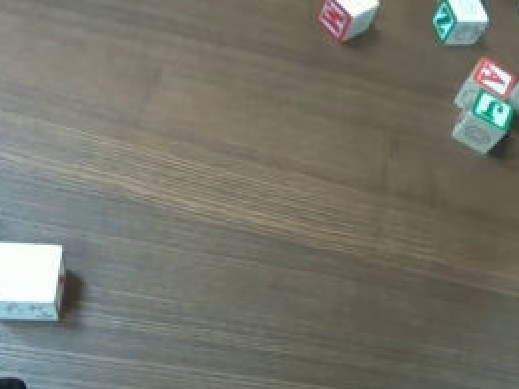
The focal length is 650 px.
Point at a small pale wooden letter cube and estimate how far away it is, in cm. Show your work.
Position in the image: (484, 122)
Edges: (470, 147), (497, 98)
Span in pixels = sqrt((497 - 470)**2 + (147 - 98)**2) = 56 px
True span ~ 4.0 cm
Distance = focal length * true span / span in pixels = 650 * 4.0 / 56 = 46.4 cm
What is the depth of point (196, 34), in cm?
45.5
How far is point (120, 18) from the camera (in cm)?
44.2
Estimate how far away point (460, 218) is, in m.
0.444
